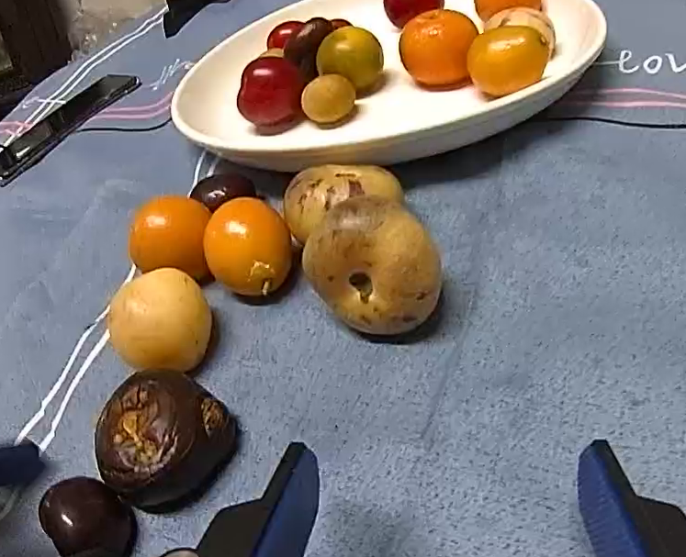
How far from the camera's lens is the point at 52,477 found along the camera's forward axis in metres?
0.18

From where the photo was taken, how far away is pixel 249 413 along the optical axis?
0.18m

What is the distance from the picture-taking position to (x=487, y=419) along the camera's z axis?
0.15 m

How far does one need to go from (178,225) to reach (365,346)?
9.2 cm

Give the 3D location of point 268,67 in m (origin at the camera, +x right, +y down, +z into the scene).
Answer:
(-0.043, -0.112, 0.288)

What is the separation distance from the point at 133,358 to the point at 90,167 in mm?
232

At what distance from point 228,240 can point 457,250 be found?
85 mm

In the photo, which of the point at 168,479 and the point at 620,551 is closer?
the point at 620,551

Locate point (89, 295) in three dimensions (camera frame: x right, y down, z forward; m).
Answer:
(-0.125, 0.006, 0.257)

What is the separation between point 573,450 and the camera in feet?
0.46

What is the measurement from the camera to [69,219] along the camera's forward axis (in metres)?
0.32

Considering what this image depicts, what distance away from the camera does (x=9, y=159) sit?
43.0cm

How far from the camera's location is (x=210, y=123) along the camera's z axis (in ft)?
1.04

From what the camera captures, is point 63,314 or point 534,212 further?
point 63,314

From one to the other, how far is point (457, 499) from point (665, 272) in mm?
106

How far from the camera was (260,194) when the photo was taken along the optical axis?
0.886ft

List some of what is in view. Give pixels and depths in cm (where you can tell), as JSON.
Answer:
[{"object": "desk", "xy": [641, 300], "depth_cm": 16.5}, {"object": "pale yellow fruit", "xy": [161, 320], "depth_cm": 18.3}, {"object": "white plate", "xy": [577, 34]}, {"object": "wrinkled dark fruit", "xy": [163, 440], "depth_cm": 15.4}]

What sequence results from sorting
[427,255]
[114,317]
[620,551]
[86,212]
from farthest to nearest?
[86,212]
[114,317]
[427,255]
[620,551]
